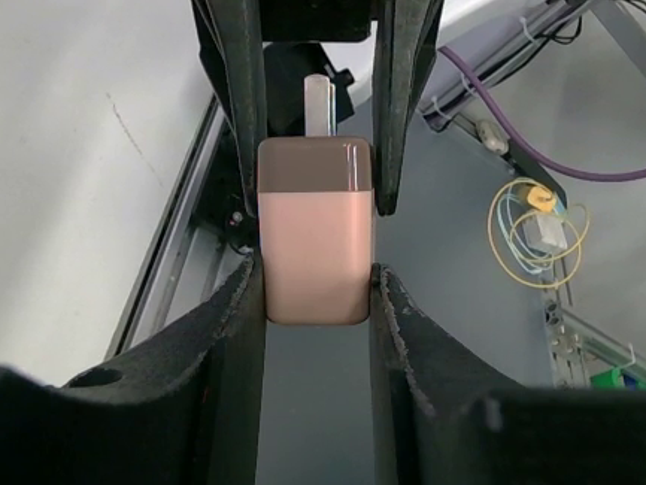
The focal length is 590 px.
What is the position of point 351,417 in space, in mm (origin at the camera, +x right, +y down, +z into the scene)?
(25, 150, 513)

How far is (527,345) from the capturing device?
2.376ft

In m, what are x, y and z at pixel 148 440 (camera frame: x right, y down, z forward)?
(-0.016, 0.018, 0.055)

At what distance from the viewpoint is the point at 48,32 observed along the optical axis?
1.673 feet

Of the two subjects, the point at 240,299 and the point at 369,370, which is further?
the point at 369,370

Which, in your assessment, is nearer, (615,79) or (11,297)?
(11,297)

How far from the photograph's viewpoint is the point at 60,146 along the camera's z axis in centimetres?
46.7

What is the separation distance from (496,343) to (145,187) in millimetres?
434

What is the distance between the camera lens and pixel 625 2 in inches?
27.12

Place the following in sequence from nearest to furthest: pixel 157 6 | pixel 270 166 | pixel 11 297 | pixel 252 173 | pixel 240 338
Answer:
pixel 240 338
pixel 270 166
pixel 252 173
pixel 11 297
pixel 157 6

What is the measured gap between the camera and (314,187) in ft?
0.444

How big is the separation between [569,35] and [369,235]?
0.699 metres

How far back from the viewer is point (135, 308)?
446 millimetres

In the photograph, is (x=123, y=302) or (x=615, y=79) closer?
(x=123, y=302)

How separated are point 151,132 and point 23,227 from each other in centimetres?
15.0

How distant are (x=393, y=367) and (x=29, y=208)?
41.4cm

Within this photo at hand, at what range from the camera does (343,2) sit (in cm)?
19.3

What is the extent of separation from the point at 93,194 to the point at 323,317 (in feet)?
1.237

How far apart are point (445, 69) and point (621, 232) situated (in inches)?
25.02

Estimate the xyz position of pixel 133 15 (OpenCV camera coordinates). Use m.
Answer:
(-0.191, -0.229, 0.581)

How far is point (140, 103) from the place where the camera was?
535 millimetres

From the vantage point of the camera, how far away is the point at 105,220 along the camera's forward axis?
0.462 metres

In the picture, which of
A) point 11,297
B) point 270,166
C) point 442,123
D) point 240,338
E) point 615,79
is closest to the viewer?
point 240,338
